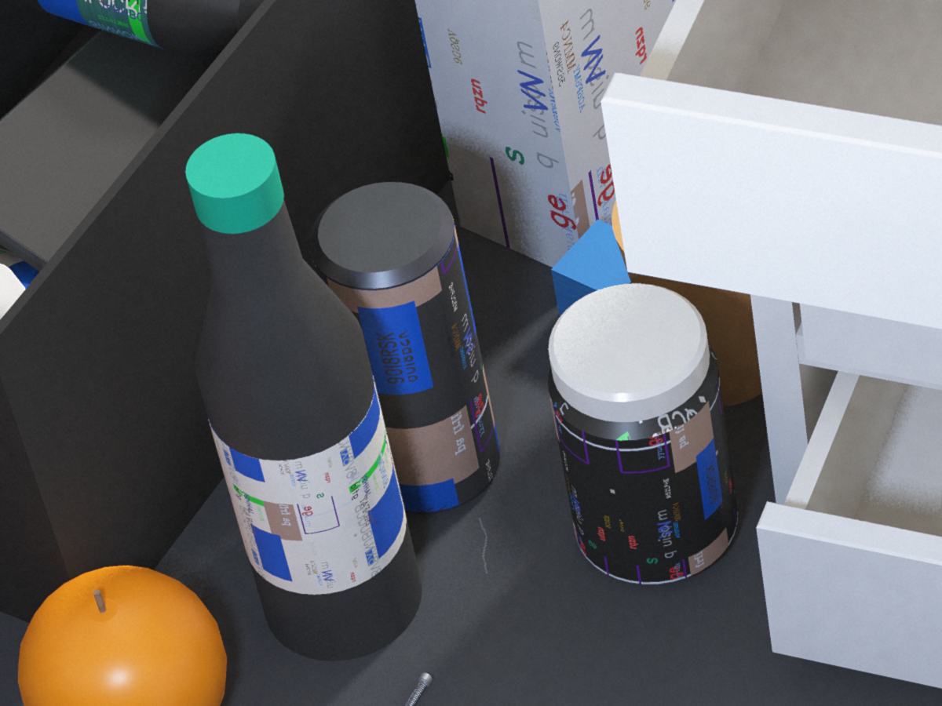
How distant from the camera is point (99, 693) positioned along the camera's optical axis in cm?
134.5

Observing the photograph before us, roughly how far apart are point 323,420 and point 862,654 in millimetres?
209

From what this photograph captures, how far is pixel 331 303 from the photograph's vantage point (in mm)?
1316

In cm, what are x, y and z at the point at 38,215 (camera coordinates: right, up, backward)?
(-16.6, 5.3, -147.1)

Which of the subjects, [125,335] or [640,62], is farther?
[640,62]

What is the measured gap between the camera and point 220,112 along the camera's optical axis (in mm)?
1399

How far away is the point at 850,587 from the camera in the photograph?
132.3cm

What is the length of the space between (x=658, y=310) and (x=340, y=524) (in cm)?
13.7

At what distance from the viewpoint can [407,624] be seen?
1.420m

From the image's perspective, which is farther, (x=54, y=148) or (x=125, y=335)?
(x=54, y=148)

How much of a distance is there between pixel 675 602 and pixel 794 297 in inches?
12.65

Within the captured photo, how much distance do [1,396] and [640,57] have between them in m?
0.309

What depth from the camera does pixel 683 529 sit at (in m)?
1.391

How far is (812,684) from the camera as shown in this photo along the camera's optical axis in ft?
4.520

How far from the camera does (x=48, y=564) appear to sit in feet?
4.608

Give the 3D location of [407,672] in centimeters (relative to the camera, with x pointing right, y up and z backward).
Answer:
(-2.4, -11.8, -140.7)
